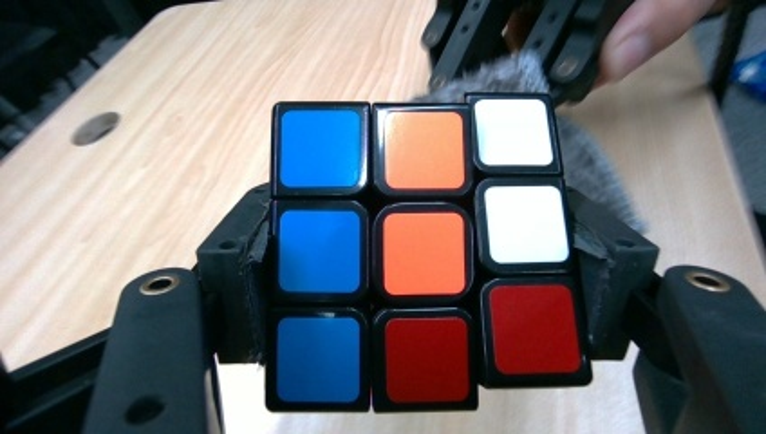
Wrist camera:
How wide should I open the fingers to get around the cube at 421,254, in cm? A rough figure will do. Close to 2cm.
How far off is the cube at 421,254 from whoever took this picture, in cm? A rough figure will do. It's about 8cm away.
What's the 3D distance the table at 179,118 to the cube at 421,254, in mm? About 363mm.
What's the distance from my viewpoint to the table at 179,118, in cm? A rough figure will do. 37cm or so.
